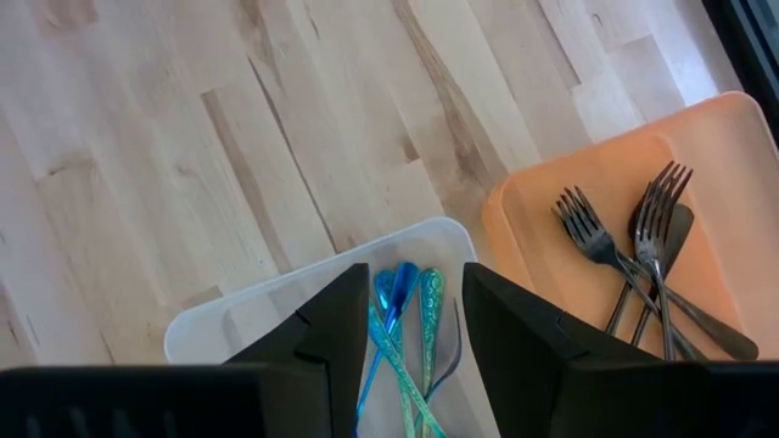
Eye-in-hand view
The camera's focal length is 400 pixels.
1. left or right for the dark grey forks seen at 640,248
right
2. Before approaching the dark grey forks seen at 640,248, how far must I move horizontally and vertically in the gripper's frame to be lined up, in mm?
right: 182 millimeters, down: 73 millimeters
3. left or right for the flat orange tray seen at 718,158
right
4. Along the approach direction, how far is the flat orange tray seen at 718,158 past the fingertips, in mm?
215 millimeters
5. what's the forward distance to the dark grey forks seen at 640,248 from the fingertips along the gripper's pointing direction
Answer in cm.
17.7 centimeters
